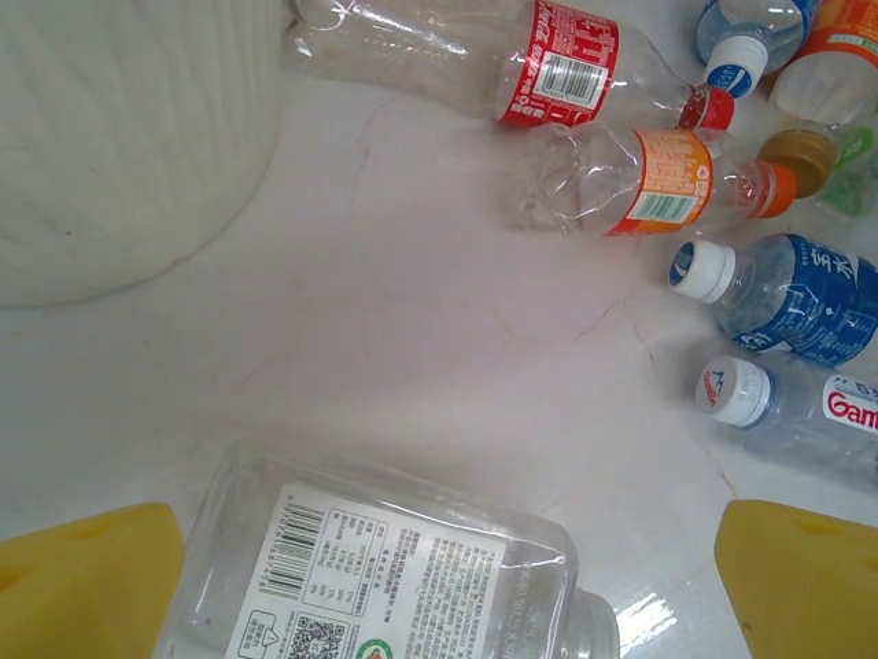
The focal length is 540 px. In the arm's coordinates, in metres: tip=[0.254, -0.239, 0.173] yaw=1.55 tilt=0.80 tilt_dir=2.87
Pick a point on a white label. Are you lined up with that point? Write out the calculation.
White label: at (354, 580)
Where the gripper would land, going straight down: (377, 518)
Error right in the image ≈ -0.007 m
Error up in the image ≈ -0.020 m
Image right, in the arm's axes = (cos(yaw), sin(yaw)) = (cos(1.55), sin(1.55)) = (0.021, 1.000)
Image up, in the arm's axes = (-sin(yaw), cos(yaw)) = (-1.000, 0.021)
Move = error right × image right + error up × image up = -0.007 × (0.021, 1.000) + (-0.020) × (-1.000, 0.021) = (0.020, -0.007) m
Goal = tip + move = (0.254, -0.239) + (0.020, -0.007) = (0.274, -0.246) m
Distance to move = √(0.020² + (-0.007)²) = 0.021 m
Lined up (within 0.02 m)? 0.021 ≥ 0.02, so no
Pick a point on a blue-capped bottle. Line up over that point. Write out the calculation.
Blue-capped bottle: at (748, 37)
Where the gripper would land, going straight down: (377, 518)
Error right in the image ≈ 0.211 m
Error up in the image ≈ 0.262 m
Image right, in the arm's axes = (cos(yaw), sin(yaw)) = (cos(1.55), sin(1.55)) = (0.021, 1.000)
Image up, in the arm's axes = (-sin(yaw), cos(yaw)) = (-1.000, 0.021)
Move = error right × image right + error up × image up = 0.211 × (0.021, 1.000) + 0.262 × (-1.000, 0.021) = (-0.258, 0.217) m
Goal = tip + move = (0.254, -0.239) + (-0.258, 0.217) = (-0.004, -0.022) m
Distance to move = √((-0.258)² + 0.217²) = 0.337 m
Lined up already (within 0.02 m)? 0.337 ≥ 0.02, so no
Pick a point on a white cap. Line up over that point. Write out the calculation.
White cap: at (733, 391)
Where the gripper would land, going straight down: (377, 518)
Error right in the image ≈ 0.169 m
Error up in the image ≈ 0.055 m
Image right, in the arm's axes = (cos(yaw), sin(yaw)) = (cos(1.55), sin(1.55)) = (0.021, 1.000)
Image up, in the arm's axes = (-sin(yaw), cos(yaw)) = (-1.000, 0.021)
Move = error right × image right + error up × image up = 0.169 × (0.021, 1.000) + 0.055 × (-1.000, 0.021) = (-0.051, 0.170) m
Goal = tip + move = (0.254, -0.239) + (-0.051, 0.170) = (0.203, -0.069) m
Distance to move = √((-0.051)² + 0.170²) = 0.177 m
Lined up already (within 0.02 m)? 0.177 ≥ 0.02, so no
